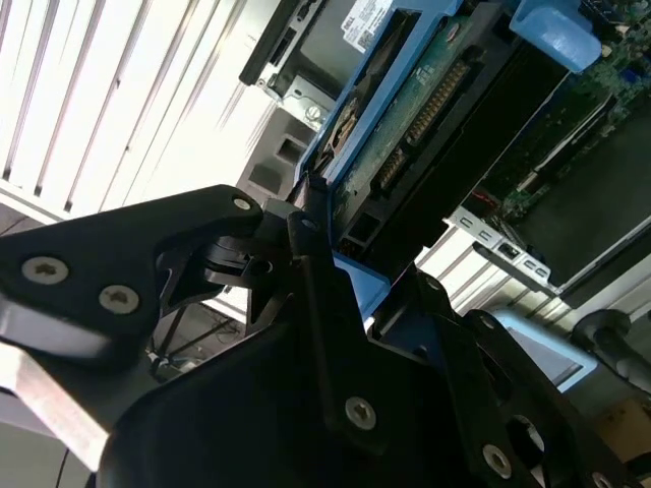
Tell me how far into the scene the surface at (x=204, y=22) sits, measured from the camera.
approx. 41.7 cm
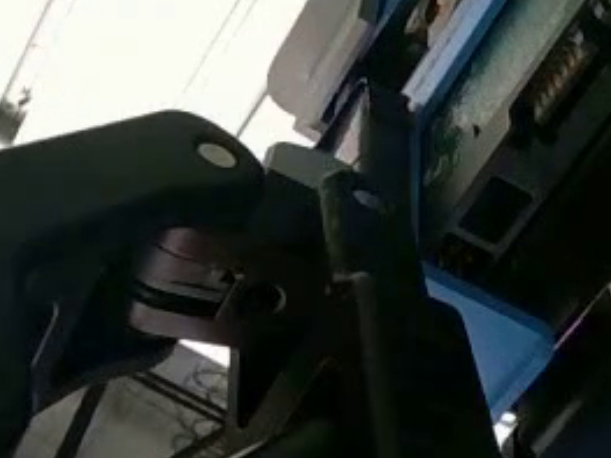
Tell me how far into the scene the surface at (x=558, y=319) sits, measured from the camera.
approx. 12.3 cm
